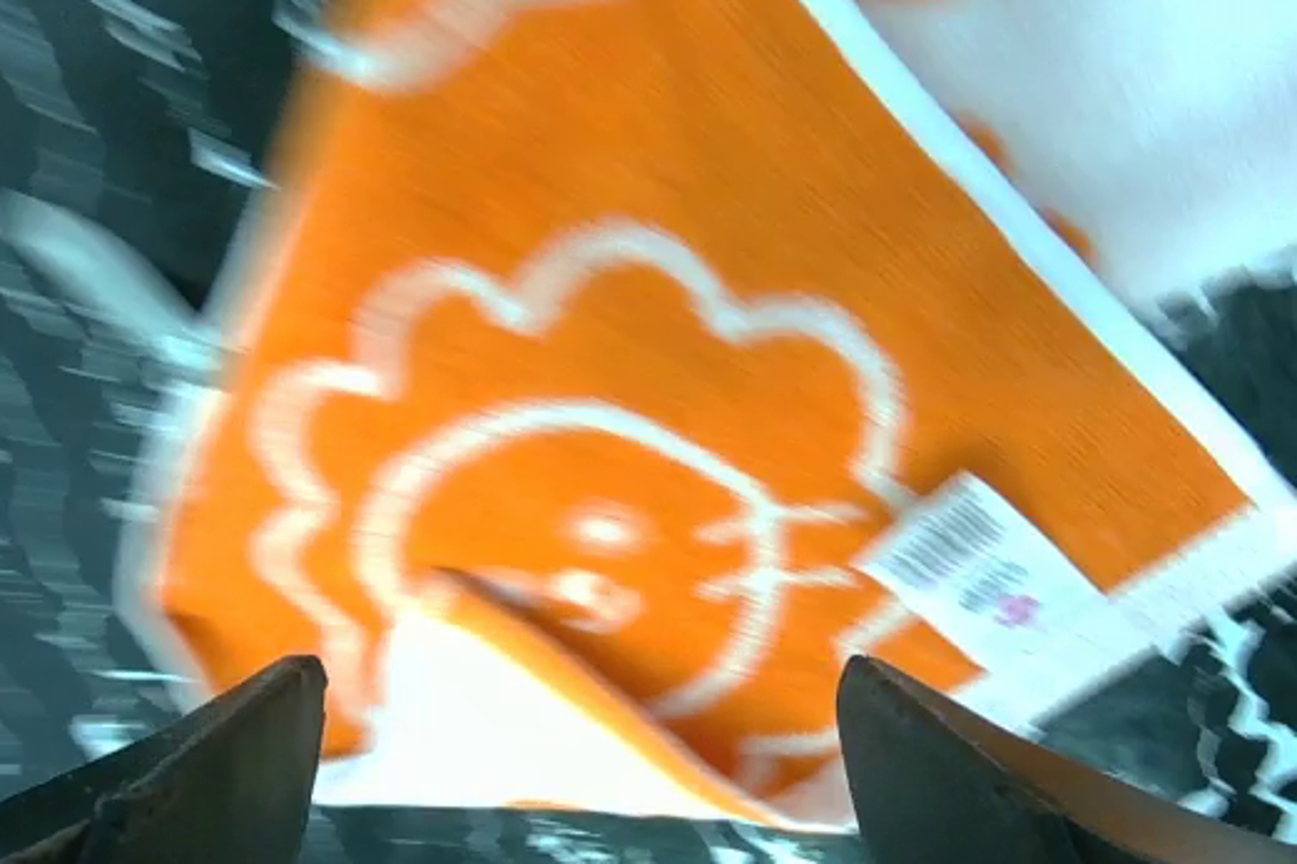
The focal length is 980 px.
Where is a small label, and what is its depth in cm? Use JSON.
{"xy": [964, 558], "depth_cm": 21.0}
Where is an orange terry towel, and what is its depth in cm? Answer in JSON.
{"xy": [665, 377], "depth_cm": 20.6}
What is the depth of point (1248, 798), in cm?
22.2
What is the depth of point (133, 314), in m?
0.240
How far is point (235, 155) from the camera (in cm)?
21.5
